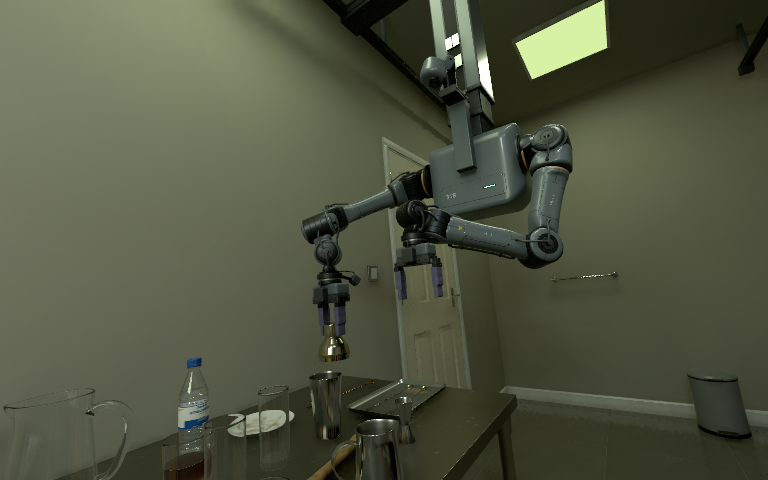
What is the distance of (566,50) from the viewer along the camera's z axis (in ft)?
7.494

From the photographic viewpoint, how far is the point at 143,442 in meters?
0.842

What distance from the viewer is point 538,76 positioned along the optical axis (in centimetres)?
255.0

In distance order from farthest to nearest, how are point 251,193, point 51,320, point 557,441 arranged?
point 557,441, point 251,193, point 51,320

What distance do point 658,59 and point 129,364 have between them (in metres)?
3.705

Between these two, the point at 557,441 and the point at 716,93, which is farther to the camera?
the point at 716,93

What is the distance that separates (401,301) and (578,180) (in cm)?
212.9

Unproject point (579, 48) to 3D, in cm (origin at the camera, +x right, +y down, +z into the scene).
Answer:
(137.9, -135.1, 227.5)

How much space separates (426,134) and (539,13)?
1.019 metres

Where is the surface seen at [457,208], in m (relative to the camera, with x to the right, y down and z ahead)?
(0.250, -0.107, 1.099)

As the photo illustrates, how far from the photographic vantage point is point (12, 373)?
685mm

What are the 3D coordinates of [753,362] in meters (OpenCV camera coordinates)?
(2.518, 0.835, 2.198)

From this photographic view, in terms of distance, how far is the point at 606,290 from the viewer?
271.4 centimetres

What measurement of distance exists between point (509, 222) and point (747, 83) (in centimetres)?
189.1

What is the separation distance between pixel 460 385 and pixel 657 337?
1597 mm

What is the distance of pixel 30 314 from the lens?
719 millimetres

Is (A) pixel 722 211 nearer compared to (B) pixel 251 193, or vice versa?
(B) pixel 251 193

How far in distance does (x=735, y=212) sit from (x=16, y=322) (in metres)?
3.698

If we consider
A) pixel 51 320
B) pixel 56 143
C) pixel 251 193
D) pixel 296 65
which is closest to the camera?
pixel 51 320

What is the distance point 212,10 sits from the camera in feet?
3.971

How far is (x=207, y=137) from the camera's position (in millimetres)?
1115

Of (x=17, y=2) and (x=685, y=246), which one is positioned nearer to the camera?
(x=17, y=2)

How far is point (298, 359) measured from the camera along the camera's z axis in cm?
126.7
